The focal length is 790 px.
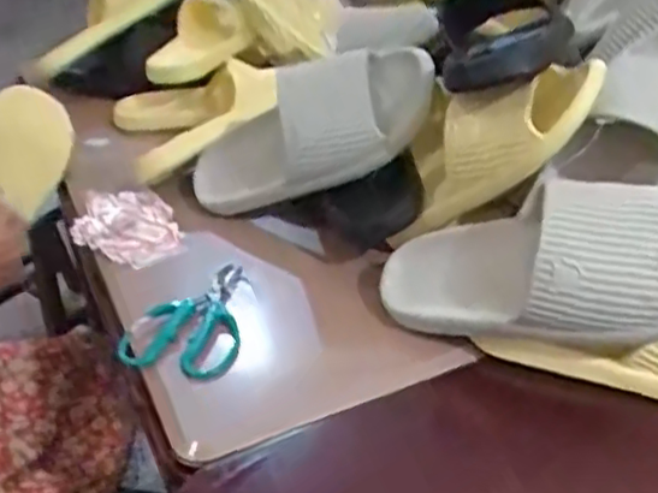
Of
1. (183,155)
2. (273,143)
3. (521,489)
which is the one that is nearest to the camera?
(521,489)

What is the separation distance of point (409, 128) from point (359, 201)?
0.284 feet

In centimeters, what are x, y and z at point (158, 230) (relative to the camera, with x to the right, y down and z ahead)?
(-17.4, -1.7, 80.3)

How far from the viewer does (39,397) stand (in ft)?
3.325

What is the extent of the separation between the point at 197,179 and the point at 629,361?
0.465 metres

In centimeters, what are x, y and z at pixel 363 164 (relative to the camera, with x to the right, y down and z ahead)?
(3.3, -7.7, 73.5)

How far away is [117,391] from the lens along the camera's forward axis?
1.067 metres

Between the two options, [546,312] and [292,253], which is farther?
[292,253]

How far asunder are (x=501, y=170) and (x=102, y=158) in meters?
0.642

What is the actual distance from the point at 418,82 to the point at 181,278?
0.301 m

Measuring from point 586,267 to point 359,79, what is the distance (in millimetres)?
284

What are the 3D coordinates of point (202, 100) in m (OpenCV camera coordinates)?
(-0.171, -0.198, 1.068)

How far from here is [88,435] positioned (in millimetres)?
998

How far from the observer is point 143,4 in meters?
1.116

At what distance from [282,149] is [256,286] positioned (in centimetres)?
13.3

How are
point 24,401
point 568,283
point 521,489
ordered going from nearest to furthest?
point 568,283, point 521,489, point 24,401

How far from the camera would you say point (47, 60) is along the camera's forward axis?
43.86 inches

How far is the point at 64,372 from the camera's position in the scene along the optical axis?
3.479 feet

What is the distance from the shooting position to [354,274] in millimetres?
760

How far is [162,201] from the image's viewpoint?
84.7 cm

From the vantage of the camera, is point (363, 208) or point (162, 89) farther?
point (162, 89)

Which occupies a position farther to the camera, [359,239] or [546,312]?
[359,239]

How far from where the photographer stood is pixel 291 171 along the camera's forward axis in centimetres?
75.1
